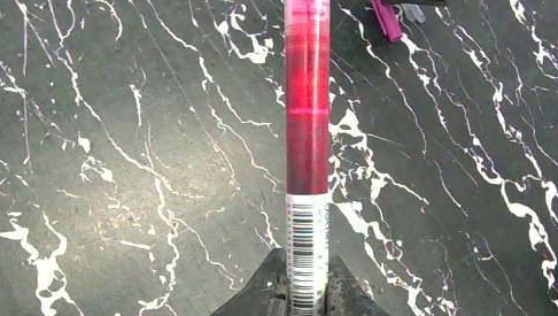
Q1. Please compute the straight-line distance between the spot at pixel (460,7) and the pink-red pen seen at (308,139). Use cm. A rough figure will do.
A1. 40 centimeters

Q2. Could you check which is nearer to the camera, the spot at pixel (460,7) or the pink-red pen seen at (308,139)?
A2. The pink-red pen seen at (308,139)

Q3. Check which of the spot at pixel (175,270) and the spot at pixel (436,153) is farther from the camera.
A3. The spot at pixel (436,153)

